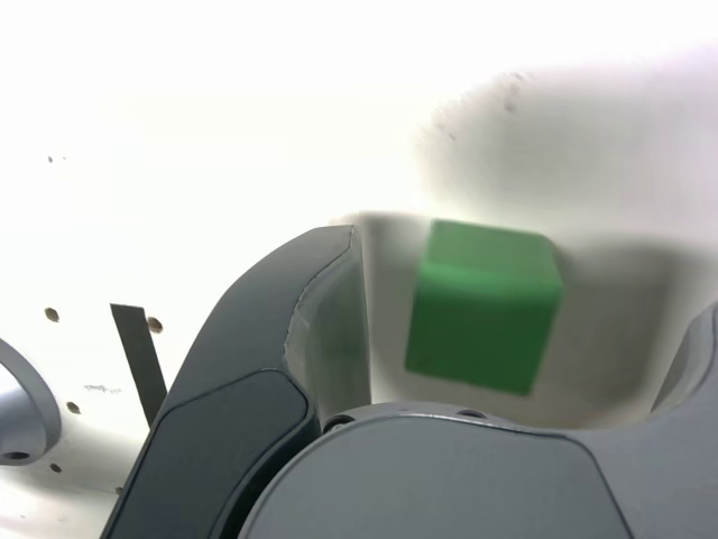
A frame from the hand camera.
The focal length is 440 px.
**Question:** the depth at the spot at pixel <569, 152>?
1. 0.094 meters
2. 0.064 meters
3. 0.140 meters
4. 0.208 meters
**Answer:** 3.

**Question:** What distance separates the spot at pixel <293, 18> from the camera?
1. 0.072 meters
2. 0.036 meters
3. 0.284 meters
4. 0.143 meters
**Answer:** 4.

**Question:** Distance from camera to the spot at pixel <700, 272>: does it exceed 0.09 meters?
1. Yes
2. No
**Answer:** 1.

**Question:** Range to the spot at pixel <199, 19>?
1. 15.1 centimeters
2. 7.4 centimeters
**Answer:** 1.

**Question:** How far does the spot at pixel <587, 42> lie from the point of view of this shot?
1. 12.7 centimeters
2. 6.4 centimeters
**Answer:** 1.

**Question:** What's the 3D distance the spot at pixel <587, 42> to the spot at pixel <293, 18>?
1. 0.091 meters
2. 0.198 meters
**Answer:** 1.

